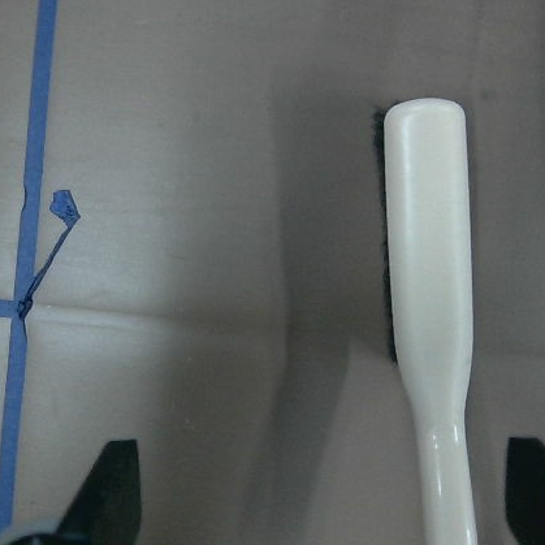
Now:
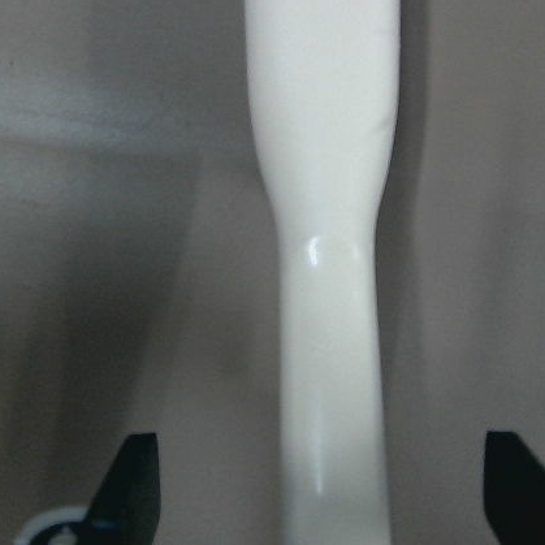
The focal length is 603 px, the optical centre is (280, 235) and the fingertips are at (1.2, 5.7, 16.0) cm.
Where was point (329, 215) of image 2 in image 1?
[442, 413]
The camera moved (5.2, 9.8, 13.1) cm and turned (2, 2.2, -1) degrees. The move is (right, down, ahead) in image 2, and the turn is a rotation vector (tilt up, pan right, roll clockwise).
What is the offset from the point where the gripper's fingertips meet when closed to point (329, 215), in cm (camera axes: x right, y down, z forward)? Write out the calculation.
In image 1: (442, 413)
Lens distortion: small
With the camera's turn undone = (442, 413) rotated by (-2, -2.2, 1) degrees = (416, 437)
Disparity in y = 437 - 215 = 222 px
Pixels from centre = 437 - 235 = 202 px
Depth = (focal length * move down - pixels from centre * move ahead) / disparity = (603 * 9.8 - 202 * 13.1) / 222 = (5909.4 - 2646.2) / 222 = 3263.2 / 222 = 14.7 cm
Right of the camera = (x - centre x) * depth / focal length = (329 - 280) * 14.7 / 603 = 1.2 cm
Down from the camera = (y - centre y) * depth / focal length = (215 - 235) * 14.7 / 603 = -0.5 cm
Offset = (right, down, depth) - fingertips = (1.2, -0.5, 14.7) - (1.2, 5.7, 16.0) = (0.0, -6.2, -1.3) cm
Between the fingers? no
